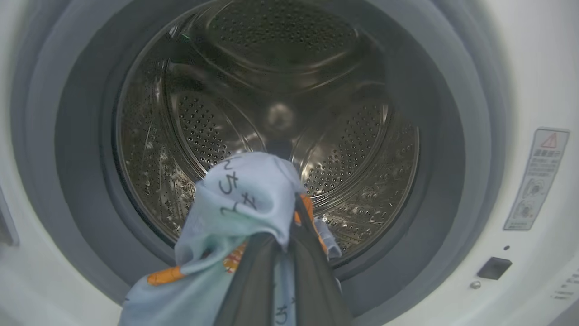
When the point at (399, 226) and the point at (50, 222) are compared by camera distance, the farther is the point at (399, 226).
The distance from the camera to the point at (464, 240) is 15.7 centimetres.
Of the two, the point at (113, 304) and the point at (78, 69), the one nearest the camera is the point at (78, 69).
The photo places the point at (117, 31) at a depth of 12.1 centimetres.
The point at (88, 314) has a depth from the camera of 17.9 centimetres.
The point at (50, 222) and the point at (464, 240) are 29.9 centimetres apart.
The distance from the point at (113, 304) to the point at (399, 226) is 26.7 centimetres.
